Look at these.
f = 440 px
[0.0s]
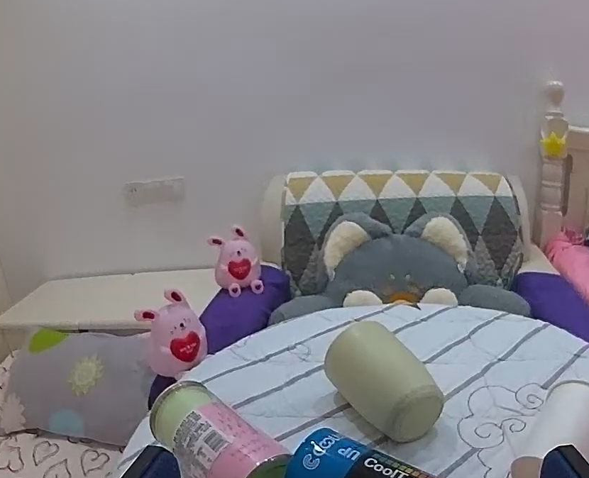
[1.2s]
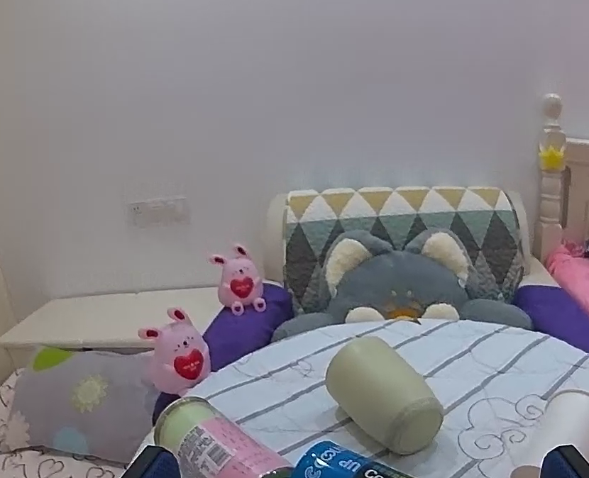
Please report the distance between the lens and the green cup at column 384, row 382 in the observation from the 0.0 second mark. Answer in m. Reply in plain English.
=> The depth is 0.34 m.
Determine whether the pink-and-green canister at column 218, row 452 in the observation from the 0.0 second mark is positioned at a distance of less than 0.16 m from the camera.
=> nope
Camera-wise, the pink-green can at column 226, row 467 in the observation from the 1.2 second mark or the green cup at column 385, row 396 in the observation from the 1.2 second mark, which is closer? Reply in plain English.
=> It's the pink-green can.
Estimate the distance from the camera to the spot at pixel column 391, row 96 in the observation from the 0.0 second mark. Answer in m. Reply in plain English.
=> The camera is 1.23 m from the spot at pixel column 391, row 96 in the observation from the 0.0 second mark.
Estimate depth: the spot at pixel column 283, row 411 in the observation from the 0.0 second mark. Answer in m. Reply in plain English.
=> 0.40 m, roughly.
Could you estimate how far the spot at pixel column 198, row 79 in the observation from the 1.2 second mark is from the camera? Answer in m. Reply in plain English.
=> The camera is 1.34 m from the spot at pixel column 198, row 79 in the observation from the 1.2 second mark.
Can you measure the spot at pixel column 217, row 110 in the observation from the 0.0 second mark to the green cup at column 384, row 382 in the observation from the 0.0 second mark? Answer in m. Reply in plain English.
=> ~1.18 m
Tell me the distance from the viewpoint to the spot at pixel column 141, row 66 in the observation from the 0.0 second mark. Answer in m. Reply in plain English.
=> Depth: 1.35 m.
